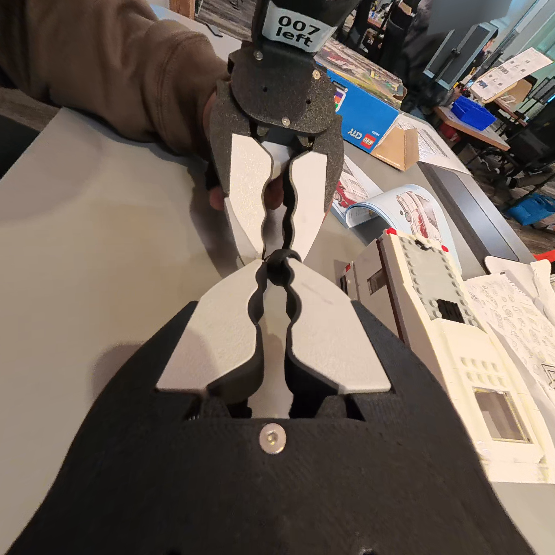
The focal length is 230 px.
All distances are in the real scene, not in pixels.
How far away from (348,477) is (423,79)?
96.21 inches

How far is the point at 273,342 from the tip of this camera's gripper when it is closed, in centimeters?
7.4

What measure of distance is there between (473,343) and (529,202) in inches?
165.69

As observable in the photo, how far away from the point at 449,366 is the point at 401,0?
3529 millimetres

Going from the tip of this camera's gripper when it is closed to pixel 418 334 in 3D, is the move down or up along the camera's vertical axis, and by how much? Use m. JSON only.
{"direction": "down", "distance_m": 0.044}

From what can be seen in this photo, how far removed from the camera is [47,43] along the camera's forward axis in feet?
0.694

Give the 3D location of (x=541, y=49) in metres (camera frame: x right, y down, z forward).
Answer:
(5.191, -4.475, 4.578)

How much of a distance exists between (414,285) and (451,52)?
2.159 metres

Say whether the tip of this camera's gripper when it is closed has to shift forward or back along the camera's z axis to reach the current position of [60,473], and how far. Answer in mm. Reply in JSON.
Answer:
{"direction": "back", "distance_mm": 96}

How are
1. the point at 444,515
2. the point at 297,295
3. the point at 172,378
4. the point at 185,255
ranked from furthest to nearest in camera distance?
the point at 185,255
the point at 297,295
the point at 172,378
the point at 444,515

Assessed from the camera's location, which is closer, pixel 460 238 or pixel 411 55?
pixel 460 238

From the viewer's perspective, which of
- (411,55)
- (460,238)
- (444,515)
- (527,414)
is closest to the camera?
(444,515)

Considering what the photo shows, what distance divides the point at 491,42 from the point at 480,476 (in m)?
4.988

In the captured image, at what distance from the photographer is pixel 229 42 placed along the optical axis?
49.8 cm

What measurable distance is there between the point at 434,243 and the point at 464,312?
64 millimetres

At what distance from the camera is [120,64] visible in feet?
0.711

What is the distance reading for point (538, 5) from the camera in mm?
4371

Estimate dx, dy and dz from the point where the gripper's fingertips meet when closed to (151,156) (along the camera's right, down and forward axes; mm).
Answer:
(-134, -120, 104)

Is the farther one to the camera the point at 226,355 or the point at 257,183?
the point at 257,183

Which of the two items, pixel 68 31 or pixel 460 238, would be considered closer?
pixel 68 31

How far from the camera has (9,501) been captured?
105mm

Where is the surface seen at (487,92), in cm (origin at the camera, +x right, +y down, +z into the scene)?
(184.9, -162.7, 205.0)

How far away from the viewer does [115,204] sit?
204 mm

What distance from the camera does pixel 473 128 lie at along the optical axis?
1.882 meters

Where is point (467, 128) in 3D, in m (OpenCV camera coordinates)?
(1.463, -1.146, 1.795)

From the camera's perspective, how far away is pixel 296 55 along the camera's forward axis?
154 millimetres

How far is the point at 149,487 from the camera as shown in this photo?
0.141 ft
